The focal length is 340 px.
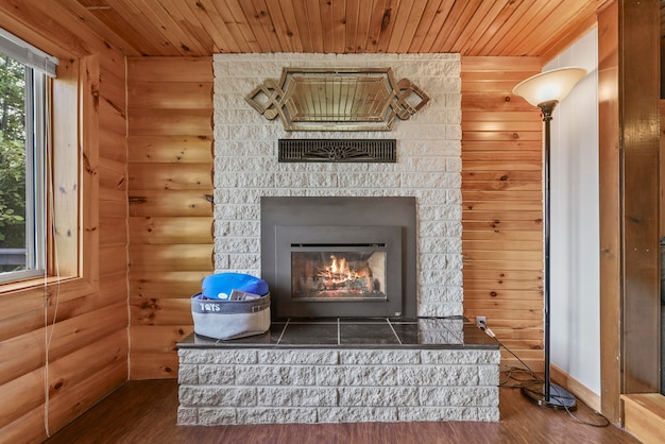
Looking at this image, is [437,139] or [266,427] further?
[437,139]

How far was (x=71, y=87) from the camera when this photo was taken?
192cm

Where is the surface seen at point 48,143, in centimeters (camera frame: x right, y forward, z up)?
(-157, 188, 43)

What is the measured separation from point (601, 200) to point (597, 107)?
524 millimetres

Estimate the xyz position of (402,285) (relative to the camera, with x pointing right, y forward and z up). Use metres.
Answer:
(0.46, 2.26, -0.42)

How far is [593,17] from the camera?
75.4 inches

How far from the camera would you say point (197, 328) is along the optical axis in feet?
6.20

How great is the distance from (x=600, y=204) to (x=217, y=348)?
7.31 feet

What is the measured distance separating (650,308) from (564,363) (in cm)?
66

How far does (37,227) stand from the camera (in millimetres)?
1842

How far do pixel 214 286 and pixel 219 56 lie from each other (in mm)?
1522

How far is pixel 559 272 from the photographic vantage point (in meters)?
2.24

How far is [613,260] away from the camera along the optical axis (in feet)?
5.83

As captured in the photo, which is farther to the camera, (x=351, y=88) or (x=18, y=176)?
(x=351, y=88)

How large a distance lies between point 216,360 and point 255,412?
1.12 feet

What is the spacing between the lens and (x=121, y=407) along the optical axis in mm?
1968

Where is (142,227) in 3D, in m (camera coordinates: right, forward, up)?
(-1.30, 2.33, -0.04)

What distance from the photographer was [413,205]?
227cm

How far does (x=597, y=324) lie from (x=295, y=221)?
187 centimetres

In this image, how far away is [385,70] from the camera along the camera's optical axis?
2.26 metres

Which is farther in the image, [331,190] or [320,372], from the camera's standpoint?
[331,190]
